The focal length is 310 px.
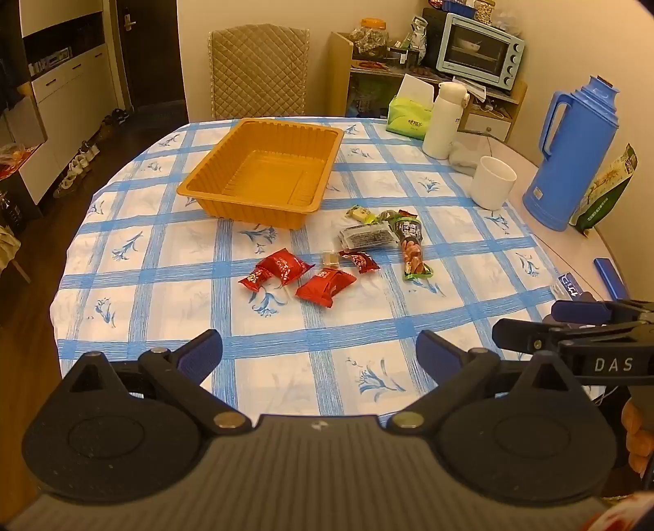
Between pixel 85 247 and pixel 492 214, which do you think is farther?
pixel 492 214

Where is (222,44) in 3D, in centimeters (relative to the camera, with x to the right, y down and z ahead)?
(-40.3, -88.6, 99.0)

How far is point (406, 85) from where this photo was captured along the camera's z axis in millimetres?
656

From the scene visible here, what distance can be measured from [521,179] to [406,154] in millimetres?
337

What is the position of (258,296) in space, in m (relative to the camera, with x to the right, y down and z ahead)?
(-0.078, 0.048, 0.380)

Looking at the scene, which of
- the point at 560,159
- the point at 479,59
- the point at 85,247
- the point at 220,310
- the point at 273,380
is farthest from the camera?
the point at 479,59

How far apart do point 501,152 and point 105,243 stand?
3.278ft

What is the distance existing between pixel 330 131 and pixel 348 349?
416 millimetres

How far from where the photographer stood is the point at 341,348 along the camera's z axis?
341 millimetres

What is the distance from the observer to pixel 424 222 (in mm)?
497

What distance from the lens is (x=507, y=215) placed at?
21.22 inches

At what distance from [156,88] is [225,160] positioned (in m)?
2.93

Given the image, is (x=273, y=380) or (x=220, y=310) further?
(x=220, y=310)

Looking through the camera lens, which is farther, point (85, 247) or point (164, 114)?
point (164, 114)

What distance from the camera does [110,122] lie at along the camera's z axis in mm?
2172

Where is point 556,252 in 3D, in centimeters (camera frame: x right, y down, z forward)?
(48.2, -1.2, 48.2)

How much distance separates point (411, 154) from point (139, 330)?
63.9 cm

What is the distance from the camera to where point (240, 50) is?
103.0 cm

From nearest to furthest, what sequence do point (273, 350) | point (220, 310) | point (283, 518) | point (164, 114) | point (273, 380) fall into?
point (283, 518) < point (273, 380) < point (273, 350) < point (220, 310) < point (164, 114)

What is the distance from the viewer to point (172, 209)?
477 mm

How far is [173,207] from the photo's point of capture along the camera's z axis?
0.48 metres

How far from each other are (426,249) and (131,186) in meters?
0.56

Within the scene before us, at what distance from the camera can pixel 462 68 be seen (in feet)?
3.52
